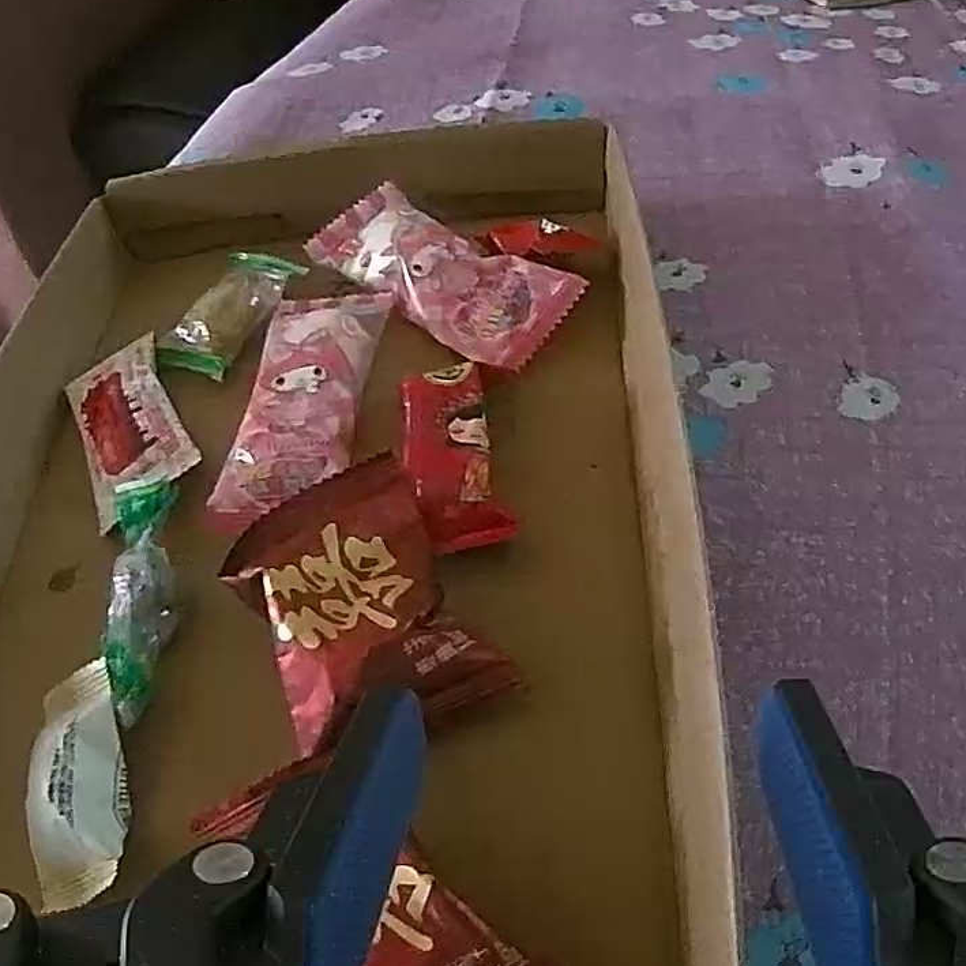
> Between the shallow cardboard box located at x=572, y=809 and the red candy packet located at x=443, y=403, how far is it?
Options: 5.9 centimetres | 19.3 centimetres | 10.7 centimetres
10.7 centimetres
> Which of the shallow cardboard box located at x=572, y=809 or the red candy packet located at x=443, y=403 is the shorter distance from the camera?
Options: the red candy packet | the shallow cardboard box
the shallow cardboard box
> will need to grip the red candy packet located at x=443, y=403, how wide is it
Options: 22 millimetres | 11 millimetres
22 millimetres
